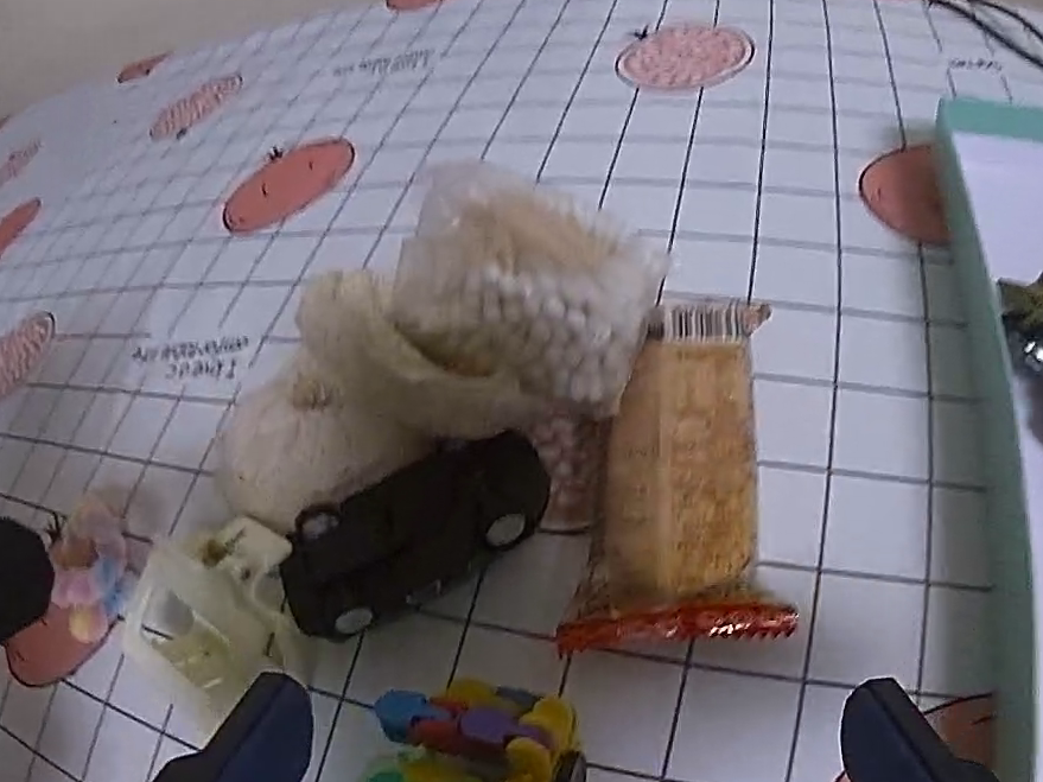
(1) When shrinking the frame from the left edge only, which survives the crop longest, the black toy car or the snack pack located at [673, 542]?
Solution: the snack pack
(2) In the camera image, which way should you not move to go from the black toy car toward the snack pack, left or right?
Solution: left
